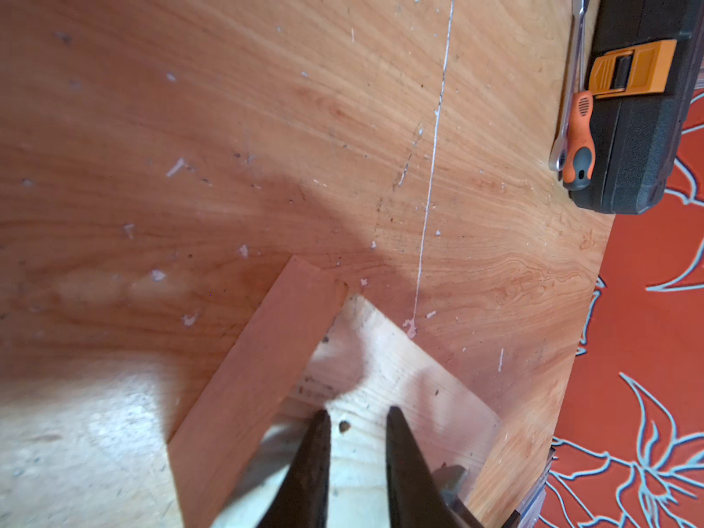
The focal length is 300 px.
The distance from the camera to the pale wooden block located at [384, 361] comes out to 11 centimeters.
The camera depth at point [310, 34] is 10 centimeters.
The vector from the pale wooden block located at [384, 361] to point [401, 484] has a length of 4 centimeters.
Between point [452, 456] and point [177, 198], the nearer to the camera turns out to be point [177, 198].
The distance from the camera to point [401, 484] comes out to 7 centimeters.
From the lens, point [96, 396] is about 9 centimeters away.
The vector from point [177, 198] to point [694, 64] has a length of 43 centimeters.
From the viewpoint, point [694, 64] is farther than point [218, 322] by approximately 15 centimeters.
